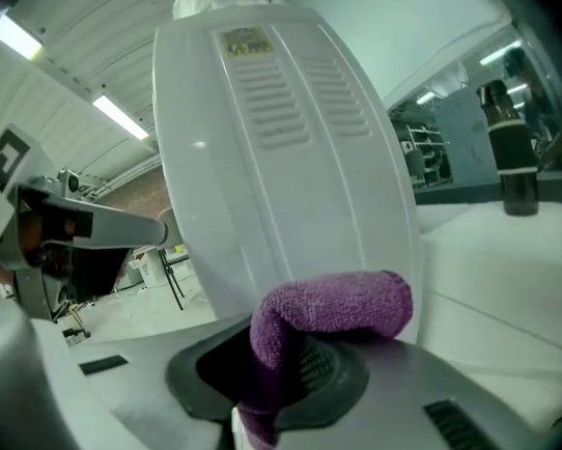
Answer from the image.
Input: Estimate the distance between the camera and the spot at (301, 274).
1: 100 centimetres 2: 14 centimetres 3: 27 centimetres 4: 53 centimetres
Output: 2
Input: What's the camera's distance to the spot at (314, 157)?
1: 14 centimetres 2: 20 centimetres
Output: 1
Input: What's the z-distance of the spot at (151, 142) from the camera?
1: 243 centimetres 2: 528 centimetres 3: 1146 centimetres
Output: 1
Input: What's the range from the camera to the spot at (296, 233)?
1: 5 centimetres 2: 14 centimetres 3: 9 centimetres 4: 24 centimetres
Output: 2
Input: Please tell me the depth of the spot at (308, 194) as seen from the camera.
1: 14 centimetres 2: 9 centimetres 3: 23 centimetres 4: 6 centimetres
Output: 1
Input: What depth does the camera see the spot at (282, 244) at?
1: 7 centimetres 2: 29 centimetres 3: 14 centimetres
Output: 3
